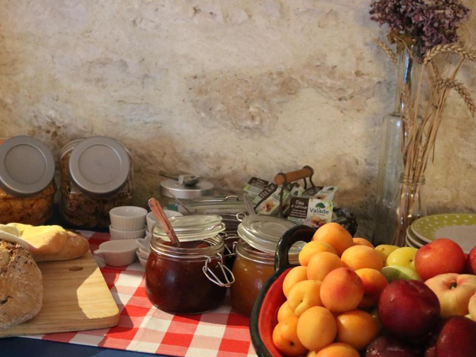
Of the red and white checkered cloth at 161,324 and the point at 216,136, which has the smaller depth?
Answer: the red and white checkered cloth at 161,324
Distance of the glass vase at 395,150 relative to the red and white checkered cloth at 161,324?
Answer: 49 centimetres
distance from the point at 216,136 to the jam jar at 254,257?
Answer: 43 centimetres
What's the distance to the glass vase at 395,150 from the camera position?
Answer: 146 centimetres
How far away does the jam jar at 254,257 sit from the point where this was shot?
Answer: 127 centimetres
How far off is the point at 38,48 from whoever took this picture?
Answer: 171 centimetres
How far does the point at 243,250 lie from the point of view of this shot?
Answer: 129 centimetres
